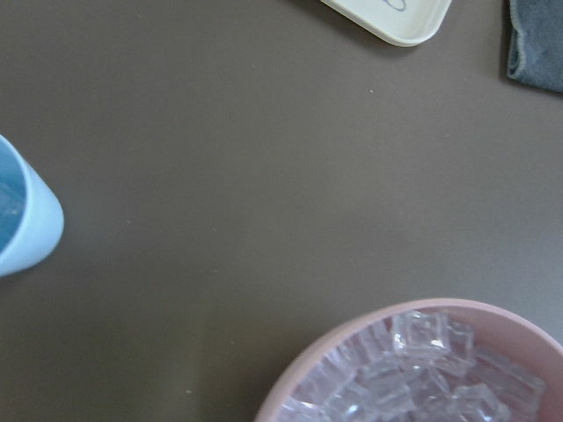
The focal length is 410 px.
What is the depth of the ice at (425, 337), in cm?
23.9
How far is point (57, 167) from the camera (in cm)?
26.0
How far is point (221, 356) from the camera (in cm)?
26.4
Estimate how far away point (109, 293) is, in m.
0.26
